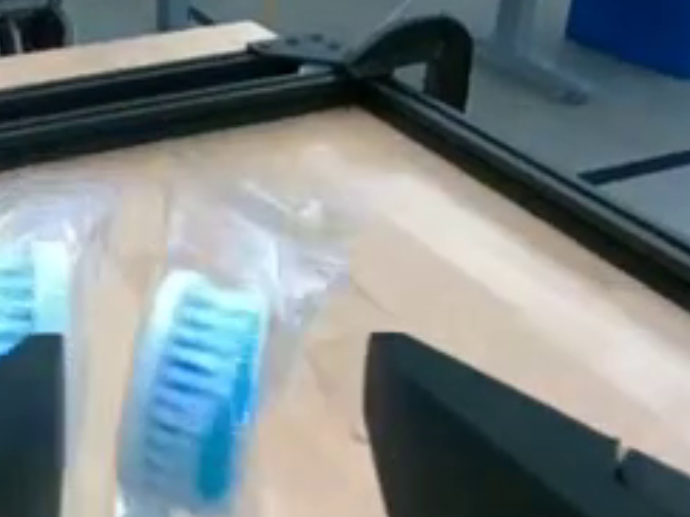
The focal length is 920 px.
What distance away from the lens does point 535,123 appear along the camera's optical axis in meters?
2.72

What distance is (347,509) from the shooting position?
30.5cm

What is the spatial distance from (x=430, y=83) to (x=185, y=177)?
20.5 cm

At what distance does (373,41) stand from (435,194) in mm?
137

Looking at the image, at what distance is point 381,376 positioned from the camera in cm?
10.5

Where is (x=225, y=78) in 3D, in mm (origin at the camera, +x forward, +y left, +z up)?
(586, 77, 116)

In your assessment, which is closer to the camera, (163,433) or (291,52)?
(163,433)

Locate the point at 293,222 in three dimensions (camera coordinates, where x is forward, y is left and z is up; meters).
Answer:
(0.460, 0.027, 0.018)

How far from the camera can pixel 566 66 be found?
10.323 feet

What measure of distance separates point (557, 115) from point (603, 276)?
2.43 m

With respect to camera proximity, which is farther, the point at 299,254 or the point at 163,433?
the point at 299,254

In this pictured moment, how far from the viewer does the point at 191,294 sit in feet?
0.42

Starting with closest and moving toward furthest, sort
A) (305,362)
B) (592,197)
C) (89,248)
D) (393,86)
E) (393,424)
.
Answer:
(393,424), (305,362), (89,248), (592,197), (393,86)

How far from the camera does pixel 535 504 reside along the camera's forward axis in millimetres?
76

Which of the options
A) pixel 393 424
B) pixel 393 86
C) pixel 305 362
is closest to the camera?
pixel 393 424

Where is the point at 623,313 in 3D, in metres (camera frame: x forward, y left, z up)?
(0.421, -0.112, -0.022)

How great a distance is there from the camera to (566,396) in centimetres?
37.0

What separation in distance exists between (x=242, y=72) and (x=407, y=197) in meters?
0.17

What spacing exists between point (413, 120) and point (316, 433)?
0.27 metres

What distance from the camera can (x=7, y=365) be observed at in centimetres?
8.9

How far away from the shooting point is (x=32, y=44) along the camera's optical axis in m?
2.02

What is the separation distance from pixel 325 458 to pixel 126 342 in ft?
0.32

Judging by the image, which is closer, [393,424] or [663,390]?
[393,424]
